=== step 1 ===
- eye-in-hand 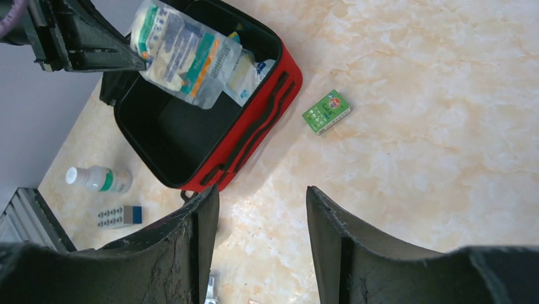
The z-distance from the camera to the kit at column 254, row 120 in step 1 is 14.6 inches.
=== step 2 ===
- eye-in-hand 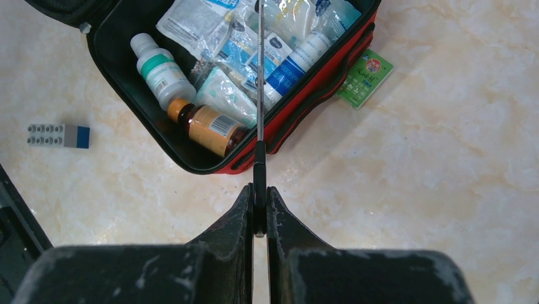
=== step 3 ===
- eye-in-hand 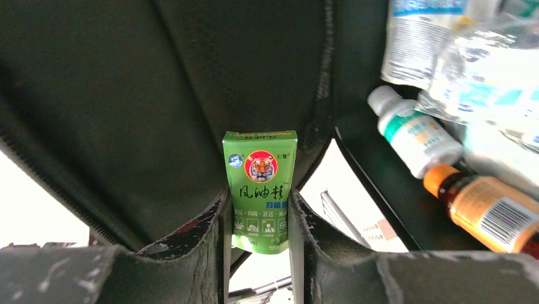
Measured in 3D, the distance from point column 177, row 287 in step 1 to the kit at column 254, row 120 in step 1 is 12.0 inches.
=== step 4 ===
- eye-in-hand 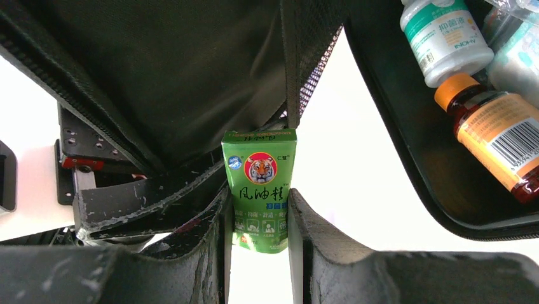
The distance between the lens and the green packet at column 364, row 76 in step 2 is 11.4 inches.
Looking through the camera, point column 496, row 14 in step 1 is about 12.9 inches away.
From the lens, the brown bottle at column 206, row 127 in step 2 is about 11.5 inches away.
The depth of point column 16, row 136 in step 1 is 24.8 inches.
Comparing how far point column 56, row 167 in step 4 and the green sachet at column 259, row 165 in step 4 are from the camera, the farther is point column 56, row 167 in step 4.
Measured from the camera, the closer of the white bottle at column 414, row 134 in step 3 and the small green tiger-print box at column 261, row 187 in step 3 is the small green tiger-print box.
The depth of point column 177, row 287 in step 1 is 3.1 inches.
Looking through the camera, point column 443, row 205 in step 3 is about 8.9 inches away.
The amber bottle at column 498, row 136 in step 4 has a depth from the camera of 6.8 inches.
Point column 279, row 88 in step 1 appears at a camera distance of 14.4 inches.
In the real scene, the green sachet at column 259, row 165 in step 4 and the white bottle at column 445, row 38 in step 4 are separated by 7.1 inches, point to point.
